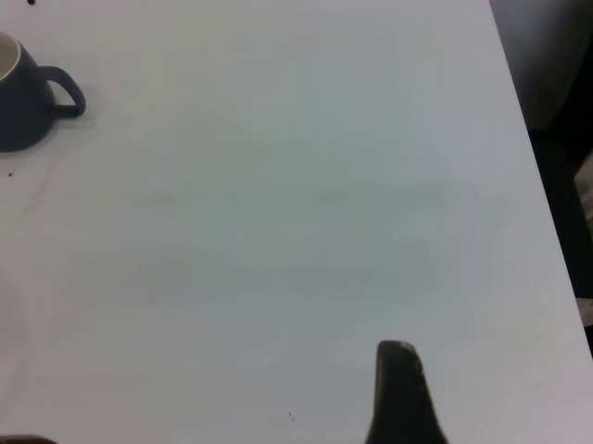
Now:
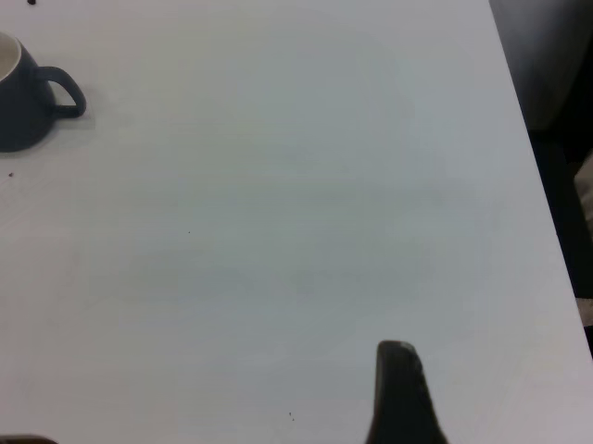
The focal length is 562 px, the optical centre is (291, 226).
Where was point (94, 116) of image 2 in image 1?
[93, 115]
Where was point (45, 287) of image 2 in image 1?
[45, 287]
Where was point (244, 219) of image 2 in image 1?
[244, 219]
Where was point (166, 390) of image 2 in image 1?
[166, 391]
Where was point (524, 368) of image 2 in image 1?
[525, 368]
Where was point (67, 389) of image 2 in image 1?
[66, 390]
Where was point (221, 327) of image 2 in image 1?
[221, 328]
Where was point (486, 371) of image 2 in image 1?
[487, 371]
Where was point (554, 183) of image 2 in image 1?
[554, 183]
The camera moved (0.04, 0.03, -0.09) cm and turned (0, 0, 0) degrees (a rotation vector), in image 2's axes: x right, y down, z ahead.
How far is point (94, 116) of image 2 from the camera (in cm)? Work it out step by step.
Match in image 1: (93, 115)
Lens distortion: small
Corrected for the turn = (93, 115) rotated by (0, 0, 0) degrees = (93, 115)
Parallax in x = 93 − 94 = -1 px, too small to triangulate
Depth ≈ 59.0 cm
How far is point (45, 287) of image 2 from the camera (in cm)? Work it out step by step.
Match in image 1: (45, 287)
Lens distortion: small
Corrected for the turn = (45, 287) rotated by (0, 0, 0) degrees = (45, 287)
Parallax in x = 45 − 45 = 0 px, too small to triangulate
Depth ≈ 49.6 cm
